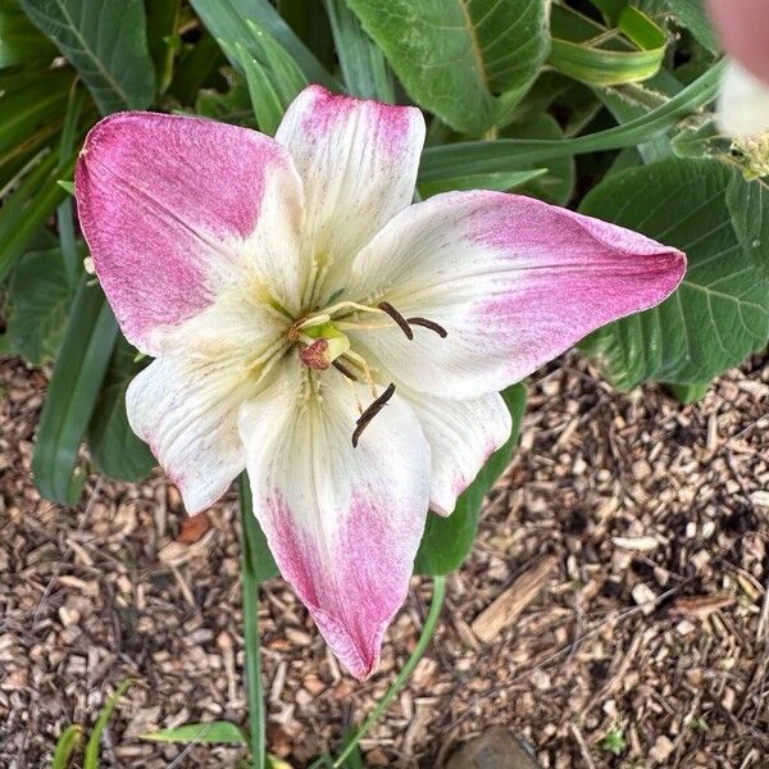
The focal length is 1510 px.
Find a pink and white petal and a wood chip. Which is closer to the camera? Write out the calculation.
Pink and white petal: at (500, 286), depth ≈ 38.0 cm
Wood chip: at (513, 601), depth ≈ 73.3 cm
Comparison: 38.0 < 73.3
Closer to the camera: pink and white petal
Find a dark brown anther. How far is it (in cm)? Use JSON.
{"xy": [372, 413], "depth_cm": 37.9}
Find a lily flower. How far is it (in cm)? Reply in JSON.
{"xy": [337, 327], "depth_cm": 40.3}
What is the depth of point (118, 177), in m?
0.341
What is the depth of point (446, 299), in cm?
39.3
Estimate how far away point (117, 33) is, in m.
0.516
